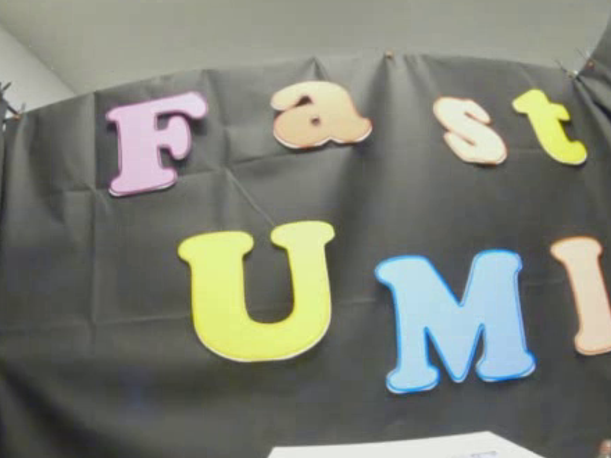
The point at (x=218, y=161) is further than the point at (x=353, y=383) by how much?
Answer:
10.6 in
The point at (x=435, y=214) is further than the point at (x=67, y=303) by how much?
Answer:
6.4 in
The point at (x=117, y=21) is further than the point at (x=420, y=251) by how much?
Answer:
52.1 in
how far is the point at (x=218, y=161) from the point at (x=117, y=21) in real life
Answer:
76.6 in
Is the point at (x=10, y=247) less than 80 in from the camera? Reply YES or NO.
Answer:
YES
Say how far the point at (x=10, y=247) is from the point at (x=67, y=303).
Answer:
10.4 in
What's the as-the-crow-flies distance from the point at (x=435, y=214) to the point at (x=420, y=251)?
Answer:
5.0 in
